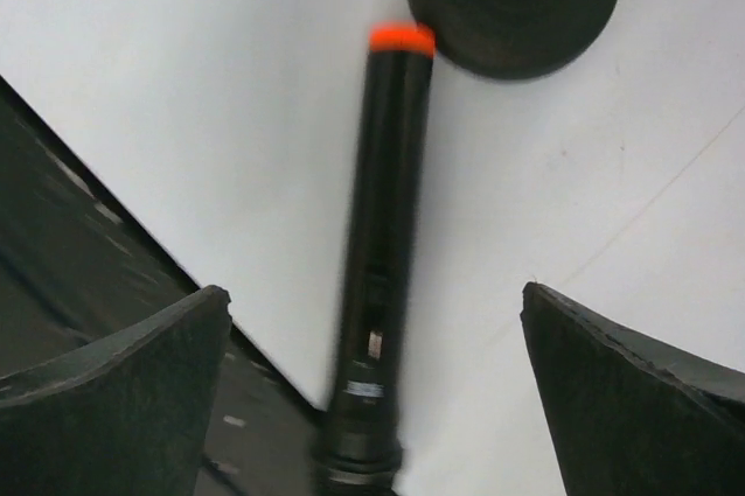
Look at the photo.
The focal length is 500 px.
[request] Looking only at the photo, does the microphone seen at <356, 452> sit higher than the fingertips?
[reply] No.
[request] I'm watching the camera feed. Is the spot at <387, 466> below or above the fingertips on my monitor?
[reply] Below.
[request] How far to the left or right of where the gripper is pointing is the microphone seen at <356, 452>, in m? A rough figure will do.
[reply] Left by 0.01 meters.
